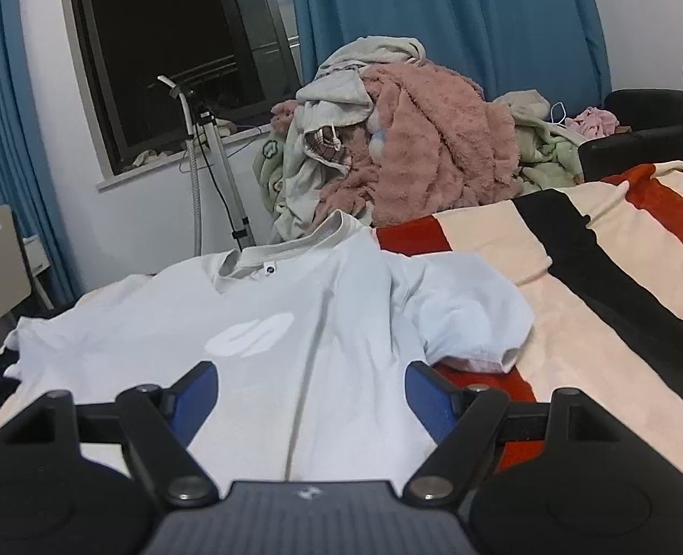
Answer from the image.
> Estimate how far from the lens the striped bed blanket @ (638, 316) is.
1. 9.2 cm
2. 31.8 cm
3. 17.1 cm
2
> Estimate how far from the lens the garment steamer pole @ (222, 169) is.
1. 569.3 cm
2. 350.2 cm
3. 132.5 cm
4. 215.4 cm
3
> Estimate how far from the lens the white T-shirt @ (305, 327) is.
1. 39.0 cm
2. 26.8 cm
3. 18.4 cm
1
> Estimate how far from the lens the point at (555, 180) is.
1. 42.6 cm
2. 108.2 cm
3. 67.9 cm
2
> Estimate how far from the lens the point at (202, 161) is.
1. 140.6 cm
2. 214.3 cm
1
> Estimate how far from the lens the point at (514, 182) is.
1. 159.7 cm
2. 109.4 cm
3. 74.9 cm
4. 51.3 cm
2
